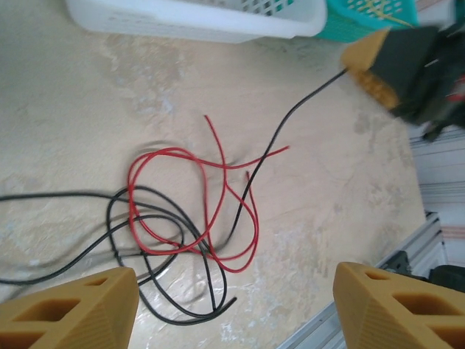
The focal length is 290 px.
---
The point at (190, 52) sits 32 cm from the camera.
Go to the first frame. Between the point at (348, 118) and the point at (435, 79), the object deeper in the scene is the point at (348, 118).
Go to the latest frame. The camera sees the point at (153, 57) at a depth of 29 cm.
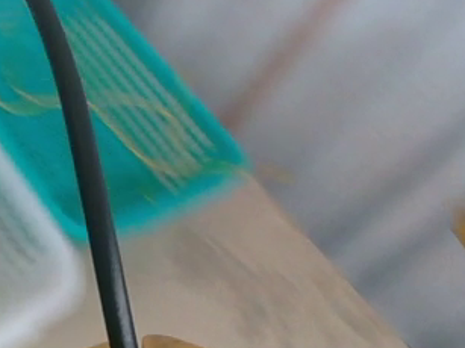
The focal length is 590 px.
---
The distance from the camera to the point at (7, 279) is 42 cm.
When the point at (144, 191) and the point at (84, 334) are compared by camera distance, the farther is the point at (144, 191).
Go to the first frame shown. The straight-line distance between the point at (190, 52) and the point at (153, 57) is 5 cm.
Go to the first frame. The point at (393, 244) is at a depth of 55 cm.
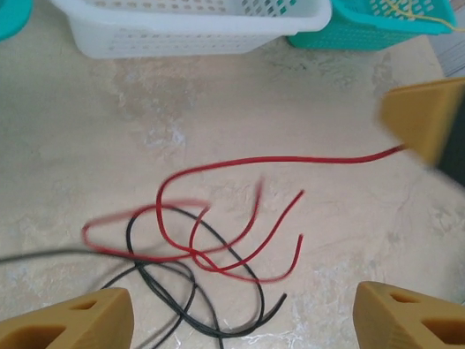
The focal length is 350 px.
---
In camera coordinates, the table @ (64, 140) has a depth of 29 cm.
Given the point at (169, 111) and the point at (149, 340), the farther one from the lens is the point at (169, 111).
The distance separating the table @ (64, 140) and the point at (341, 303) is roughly 32 cm.
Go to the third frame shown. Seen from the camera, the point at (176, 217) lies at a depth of 32 cm.
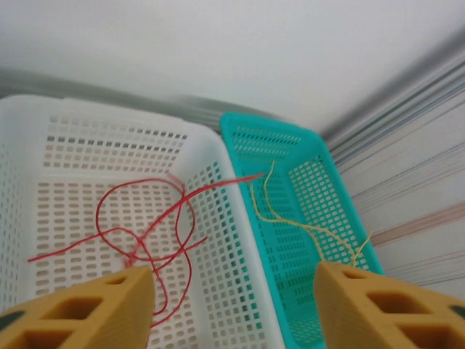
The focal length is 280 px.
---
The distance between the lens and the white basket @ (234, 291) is 34 cm.
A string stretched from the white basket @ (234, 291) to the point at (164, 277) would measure 9 cm.
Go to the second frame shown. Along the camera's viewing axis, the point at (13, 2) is 65 cm out.
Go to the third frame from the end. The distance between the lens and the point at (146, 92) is 66 cm.
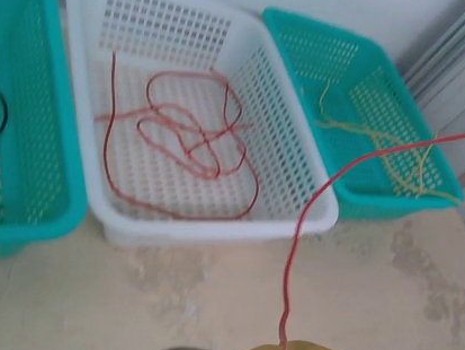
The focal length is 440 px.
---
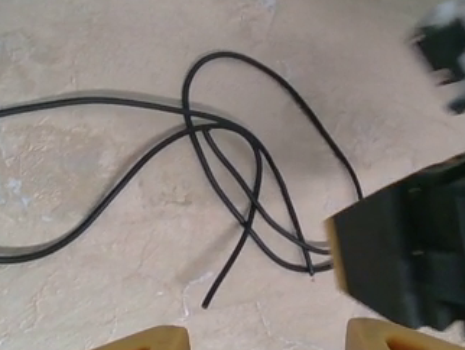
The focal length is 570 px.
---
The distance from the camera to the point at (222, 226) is 31 cm.
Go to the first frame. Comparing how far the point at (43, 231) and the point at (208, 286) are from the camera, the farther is the point at (208, 286).
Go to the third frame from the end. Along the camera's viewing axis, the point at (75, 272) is 31 cm out.
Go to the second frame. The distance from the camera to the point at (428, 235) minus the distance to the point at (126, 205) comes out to 18 cm.
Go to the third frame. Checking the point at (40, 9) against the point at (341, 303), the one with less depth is the point at (40, 9).
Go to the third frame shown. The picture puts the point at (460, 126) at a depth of 14 cm.
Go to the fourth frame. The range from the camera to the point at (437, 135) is 61 cm.
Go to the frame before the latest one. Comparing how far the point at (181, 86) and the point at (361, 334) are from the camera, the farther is the point at (181, 86).
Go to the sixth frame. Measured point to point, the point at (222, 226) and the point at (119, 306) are 7 cm apart.
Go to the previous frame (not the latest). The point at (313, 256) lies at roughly 57 cm from the camera.
